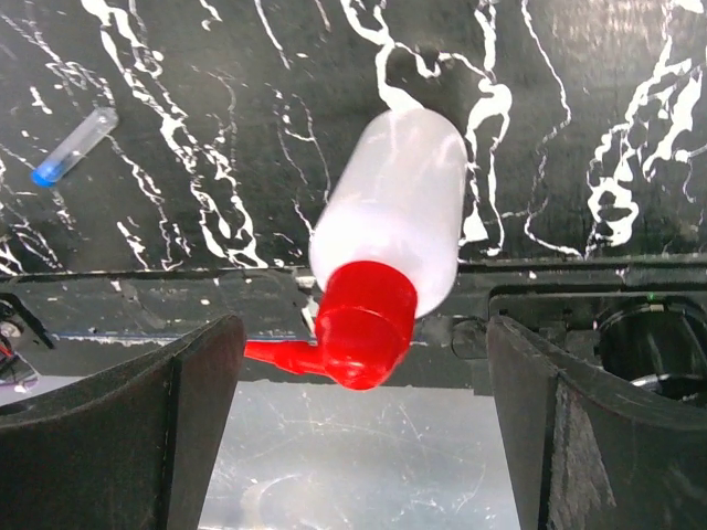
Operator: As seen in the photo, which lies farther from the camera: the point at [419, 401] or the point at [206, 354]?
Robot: point at [419, 401]
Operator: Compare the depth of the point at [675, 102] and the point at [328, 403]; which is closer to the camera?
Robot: point at [675, 102]
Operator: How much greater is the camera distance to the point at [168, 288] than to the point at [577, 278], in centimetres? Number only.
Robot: 10
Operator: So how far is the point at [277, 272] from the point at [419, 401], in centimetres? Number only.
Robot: 17
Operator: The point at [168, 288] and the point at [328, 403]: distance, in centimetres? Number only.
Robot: 17
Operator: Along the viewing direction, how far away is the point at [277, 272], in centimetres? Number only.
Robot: 34
